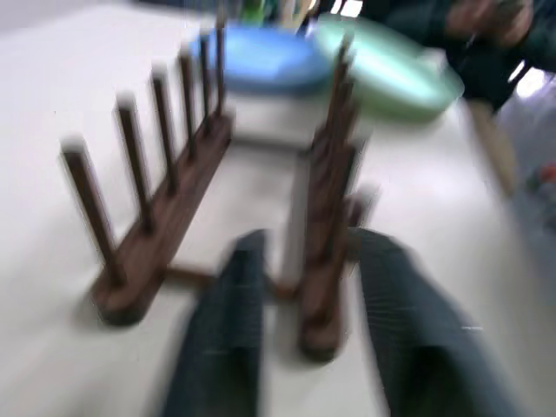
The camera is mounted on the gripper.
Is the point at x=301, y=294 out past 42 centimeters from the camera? Nope
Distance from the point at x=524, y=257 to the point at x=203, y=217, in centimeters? 23.0
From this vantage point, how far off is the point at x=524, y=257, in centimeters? 24.4
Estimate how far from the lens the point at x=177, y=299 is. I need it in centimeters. 18.6
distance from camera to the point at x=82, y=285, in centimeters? 18.6
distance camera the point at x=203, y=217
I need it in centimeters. 23.8
